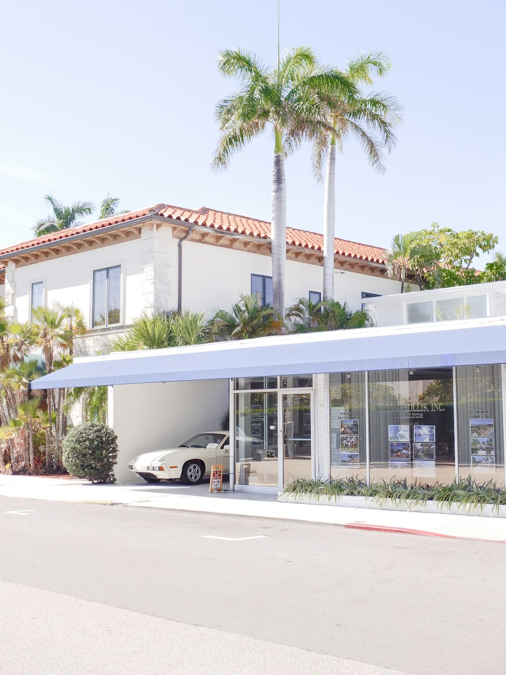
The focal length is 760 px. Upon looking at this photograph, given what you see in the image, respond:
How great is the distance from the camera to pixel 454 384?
1508 cm

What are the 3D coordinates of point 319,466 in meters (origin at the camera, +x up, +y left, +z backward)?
(-2.86, -1.48, -16.86)

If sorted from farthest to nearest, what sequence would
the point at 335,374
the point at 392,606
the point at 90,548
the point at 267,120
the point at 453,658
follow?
the point at 267,120 → the point at 335,374 → the point at 90,548 → the point at 392,606 → the point at 453,658

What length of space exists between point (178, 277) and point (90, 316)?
145 inches

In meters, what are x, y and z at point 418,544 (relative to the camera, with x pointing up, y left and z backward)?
(-2.99, -2.40, -10.99)

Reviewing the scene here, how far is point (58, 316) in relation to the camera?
2584cm

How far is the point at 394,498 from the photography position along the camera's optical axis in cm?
1492

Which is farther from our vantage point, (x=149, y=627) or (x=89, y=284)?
(x=89, y=284)

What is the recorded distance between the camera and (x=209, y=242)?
2477 centimetres

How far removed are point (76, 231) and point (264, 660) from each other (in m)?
23.1

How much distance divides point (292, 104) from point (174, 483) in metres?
11.4

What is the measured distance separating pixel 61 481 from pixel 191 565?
1367 centimetres

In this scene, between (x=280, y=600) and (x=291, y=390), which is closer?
(x=280, y=600)

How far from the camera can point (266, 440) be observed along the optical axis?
18250 mm

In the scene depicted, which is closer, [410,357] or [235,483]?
[410,357]

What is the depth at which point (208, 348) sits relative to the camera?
750 inches

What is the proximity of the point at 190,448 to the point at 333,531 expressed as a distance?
336 inches

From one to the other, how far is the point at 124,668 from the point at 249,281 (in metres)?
21.0

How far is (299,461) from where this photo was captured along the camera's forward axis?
17391mm

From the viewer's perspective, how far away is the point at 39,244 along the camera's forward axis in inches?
1061

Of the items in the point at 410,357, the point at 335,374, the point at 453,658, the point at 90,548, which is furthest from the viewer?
the point at 335,374

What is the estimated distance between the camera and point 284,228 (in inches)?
930

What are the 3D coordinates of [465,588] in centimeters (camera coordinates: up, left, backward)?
(-259, -219, -785)
